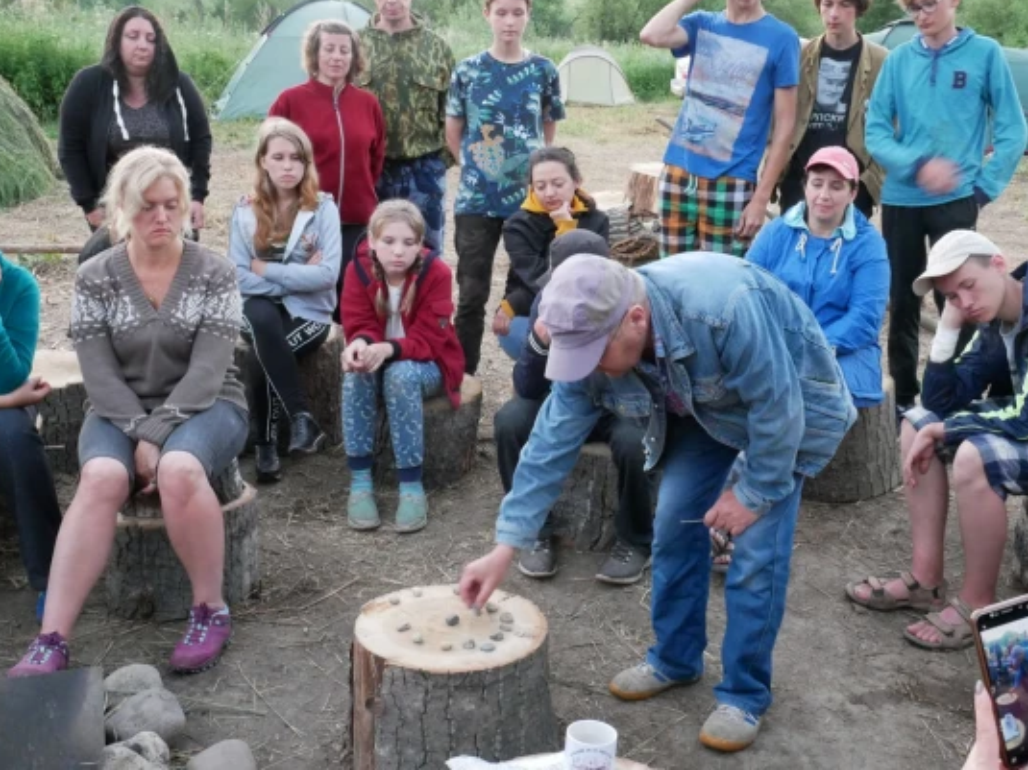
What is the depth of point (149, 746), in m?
2.824
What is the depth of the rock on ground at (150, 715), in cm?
298.6
